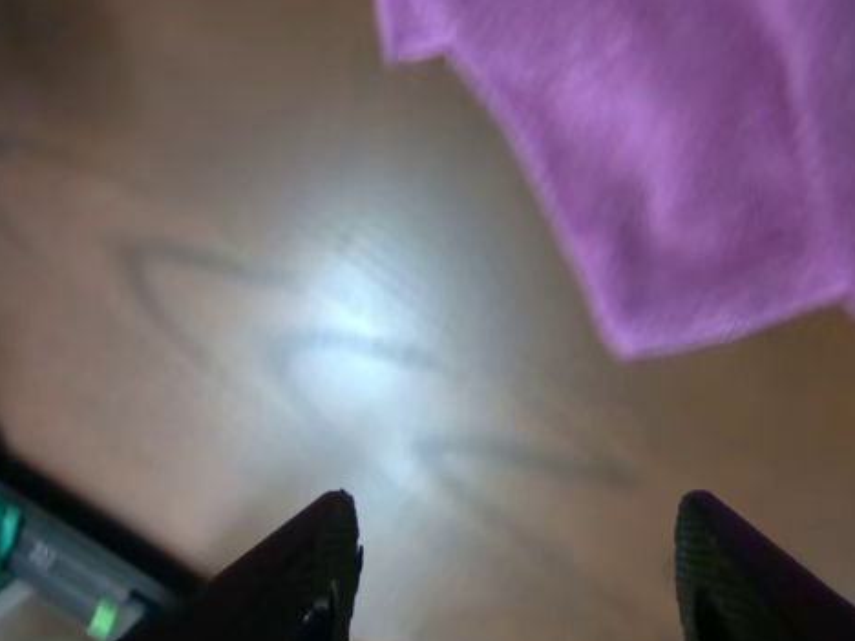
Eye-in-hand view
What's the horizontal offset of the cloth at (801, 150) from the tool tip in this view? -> 0.116 m right, approximately.
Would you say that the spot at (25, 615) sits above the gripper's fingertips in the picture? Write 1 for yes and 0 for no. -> 0.
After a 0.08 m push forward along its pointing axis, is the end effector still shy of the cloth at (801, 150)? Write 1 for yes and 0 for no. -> 1
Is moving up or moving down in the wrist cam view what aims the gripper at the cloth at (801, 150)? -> Shift up, then it points at the cloth at (801, 150).
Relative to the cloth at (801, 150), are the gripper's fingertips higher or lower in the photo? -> The gripper's fingertips are lower in the photo.
